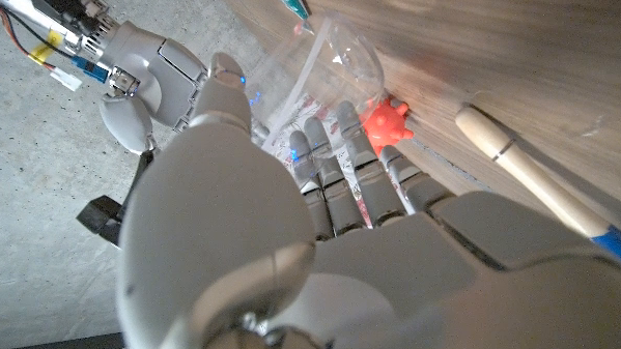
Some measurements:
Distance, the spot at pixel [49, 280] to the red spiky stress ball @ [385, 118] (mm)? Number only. 1318
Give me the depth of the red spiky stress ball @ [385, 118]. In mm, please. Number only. 261
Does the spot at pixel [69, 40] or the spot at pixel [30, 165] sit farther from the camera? spot at pixel [30, 165]
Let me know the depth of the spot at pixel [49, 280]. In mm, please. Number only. 859
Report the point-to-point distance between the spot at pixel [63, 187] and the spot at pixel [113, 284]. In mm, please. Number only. 546
